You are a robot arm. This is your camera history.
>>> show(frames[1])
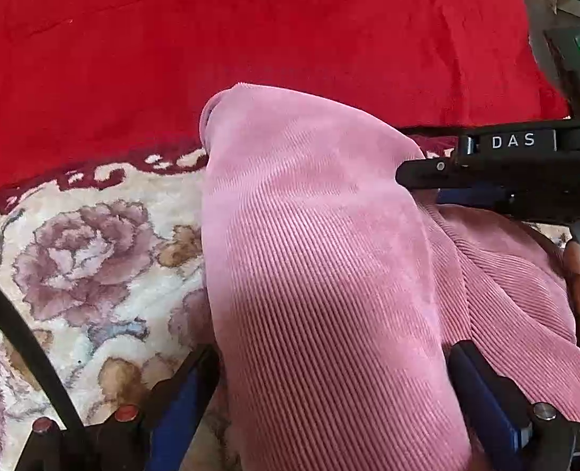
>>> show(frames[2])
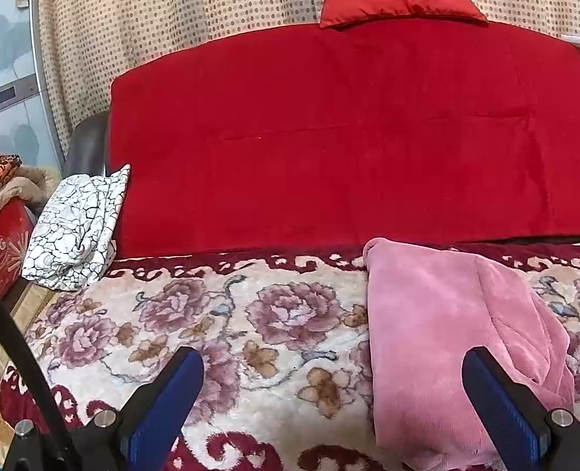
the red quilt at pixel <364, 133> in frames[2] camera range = 0.622m.
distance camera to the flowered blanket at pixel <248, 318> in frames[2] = 0.444m.
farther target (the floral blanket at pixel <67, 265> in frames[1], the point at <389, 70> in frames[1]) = The point at <389, 70> in frames[1].
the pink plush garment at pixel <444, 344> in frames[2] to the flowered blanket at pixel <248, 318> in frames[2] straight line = 0.273m.
